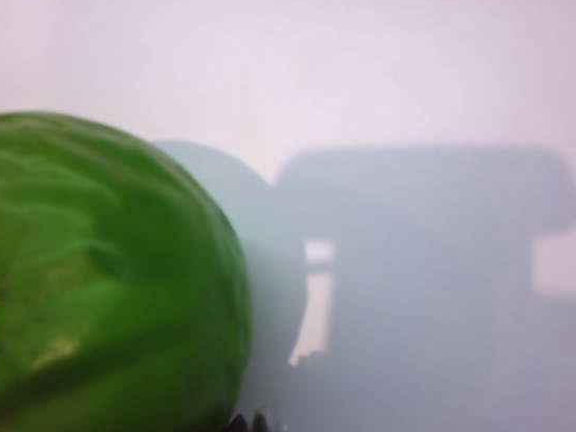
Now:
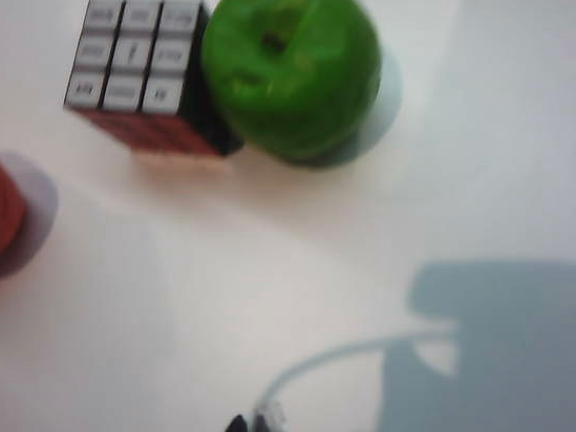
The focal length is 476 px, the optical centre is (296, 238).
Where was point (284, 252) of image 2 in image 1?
out of view
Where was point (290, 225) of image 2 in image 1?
out of view
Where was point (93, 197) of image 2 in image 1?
out of view
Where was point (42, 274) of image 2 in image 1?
out of view
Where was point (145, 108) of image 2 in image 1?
out of view
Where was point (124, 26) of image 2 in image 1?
out of view
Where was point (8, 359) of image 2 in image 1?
out of view
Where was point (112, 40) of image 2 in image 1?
out of view
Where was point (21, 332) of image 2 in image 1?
out of view
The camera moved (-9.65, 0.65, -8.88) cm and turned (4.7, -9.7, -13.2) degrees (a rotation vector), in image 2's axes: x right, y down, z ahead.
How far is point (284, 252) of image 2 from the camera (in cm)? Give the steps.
Match in image 1: out of view, so can't triangulate
Depth by eye ≈ 24.6 cm
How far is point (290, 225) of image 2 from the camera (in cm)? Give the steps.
Match in image 1: out of view, so can't triangulate
Depth by eye ≈ 24.8 cm
